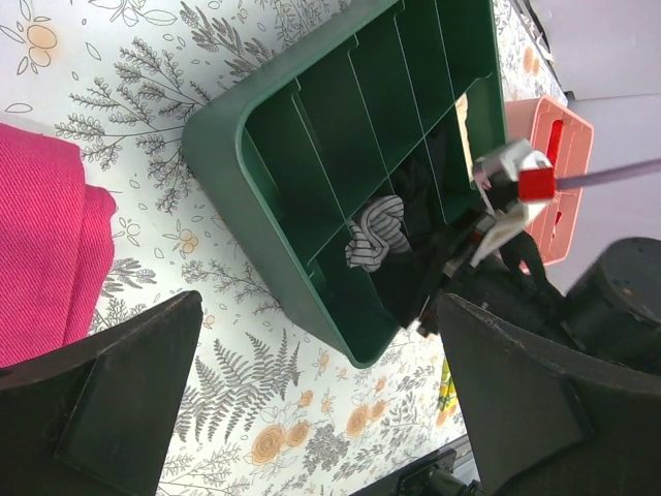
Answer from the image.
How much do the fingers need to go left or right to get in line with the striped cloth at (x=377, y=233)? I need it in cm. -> right 4.4 centimetres
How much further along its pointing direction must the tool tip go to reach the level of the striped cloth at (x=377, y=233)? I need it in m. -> 0.137 metres
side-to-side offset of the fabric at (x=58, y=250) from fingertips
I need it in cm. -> left 12.6 centimetres
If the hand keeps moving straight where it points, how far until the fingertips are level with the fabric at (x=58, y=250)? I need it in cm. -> 4.1 centimetres
